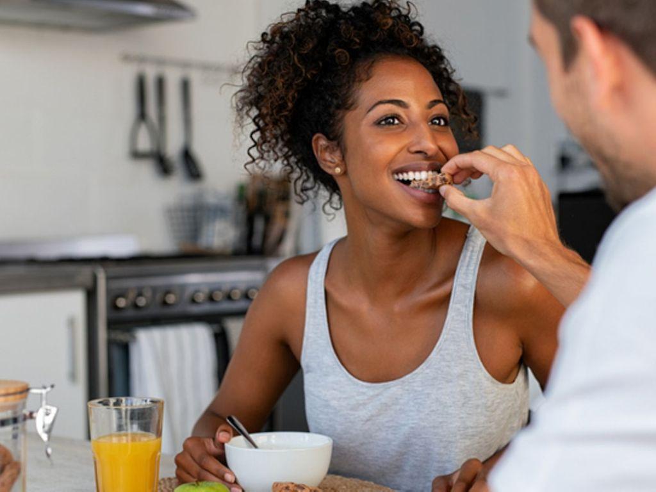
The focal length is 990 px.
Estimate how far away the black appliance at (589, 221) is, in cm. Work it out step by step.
Opposite edges: (589, 190), (590, 263)
Actual span ≈ 17.0 cm
Span in pixels = √((590 − 589)² + (263 − 190)²) = 73 px
Distance from the camera = focal length × actual span / span in pixels = 990 × 17.0 / 73 = 230.5 cm
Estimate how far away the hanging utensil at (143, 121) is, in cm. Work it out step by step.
Opposite edges: (142, 72), (142, 159)
Actual span ≈ 34.4 cm
Span in pixels = 159 − 72 = 87 px
Distance from the camera = focal length × actual span / span in pixels = 990 × 34.4 / 87 = 391.4 cm
